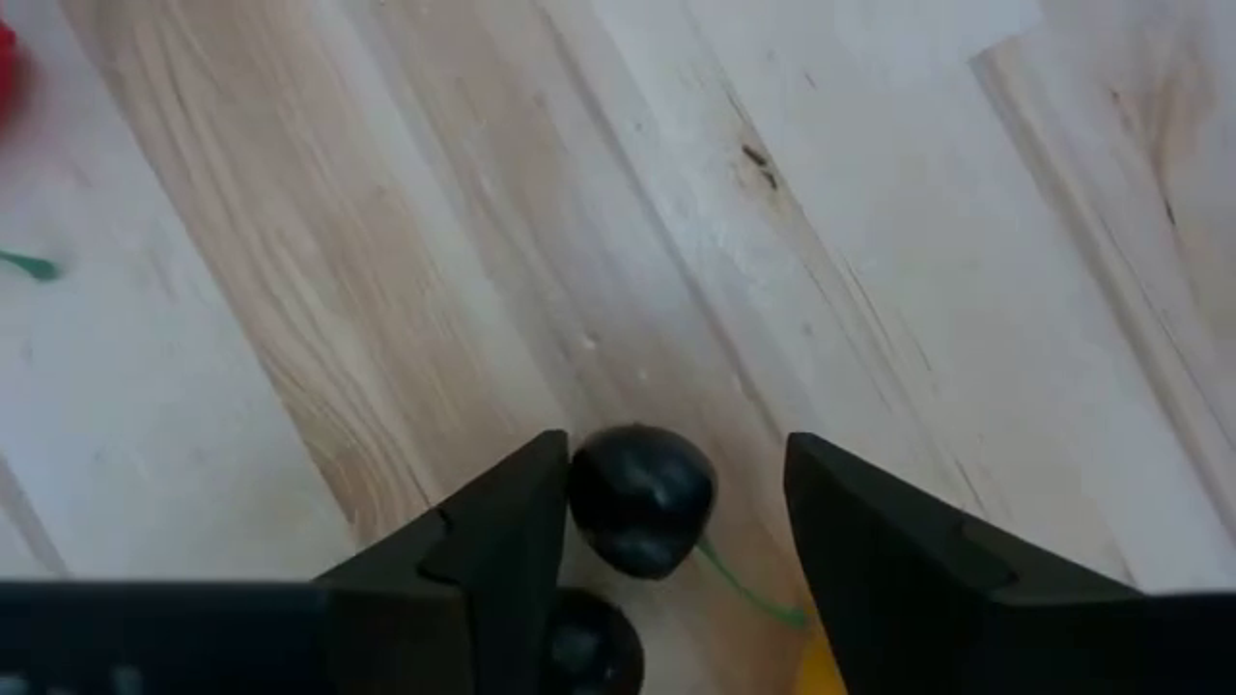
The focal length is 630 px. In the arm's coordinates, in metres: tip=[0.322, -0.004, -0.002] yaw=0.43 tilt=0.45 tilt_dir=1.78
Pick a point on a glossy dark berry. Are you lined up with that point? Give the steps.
Glossy dark berry: at (640, 497)
Spot straight below the gripper: (681, 454)
Gap right in the image ~ -0.008 m
Gap up in the image ~ -0.006 m
Image right, in the arm's axes = (cos(yaw), sin(yaw)) = (cos(0.43), sin(0.43)) = (0.909, 0.417)
Image up, in the arm's axes = (-sin(yaw), cos(yaw)) = (-0.417, 0.909)
Move = gap right * image right + gap up * image up = -0.008 * (0.909, 0.417) + (-0.006) * (-0.417, 0.909) = (-0.005, -0.009) m
Goal = tip + move = (0.322, -0.004) + (-0.005, -0.009) = (0.317, -0.013) m
Length of the move = sqrt((-0.005)**2 + (-0.009)**2) = 0.010 m
Lined up (within 0.02 m)? 0.010 < 0.02, so yes
